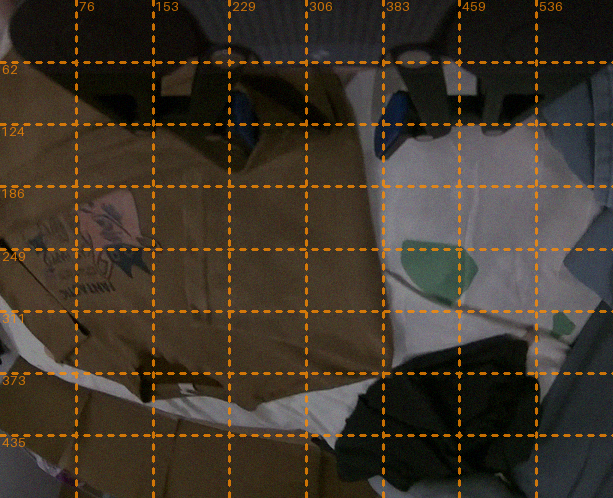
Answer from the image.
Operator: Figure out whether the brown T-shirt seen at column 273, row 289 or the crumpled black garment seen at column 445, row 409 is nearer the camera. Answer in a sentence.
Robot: The brown T-shirt sits closer.
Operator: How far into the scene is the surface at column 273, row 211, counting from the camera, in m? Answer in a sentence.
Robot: It's roughly 0.208 metres from the lens.
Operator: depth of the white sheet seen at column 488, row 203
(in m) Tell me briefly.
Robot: About 0.191 metres.
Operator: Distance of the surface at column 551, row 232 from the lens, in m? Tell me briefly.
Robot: Roughly 0.201 metres.
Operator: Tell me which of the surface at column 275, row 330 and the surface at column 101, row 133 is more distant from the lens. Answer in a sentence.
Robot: It would be the surface at column 275, row 330.
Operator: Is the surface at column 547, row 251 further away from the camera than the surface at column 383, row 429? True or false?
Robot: false
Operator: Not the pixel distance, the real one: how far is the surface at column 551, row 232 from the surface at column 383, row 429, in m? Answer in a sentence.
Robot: My estimate is 0.267 metres.
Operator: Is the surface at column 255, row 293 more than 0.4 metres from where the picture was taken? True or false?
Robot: false
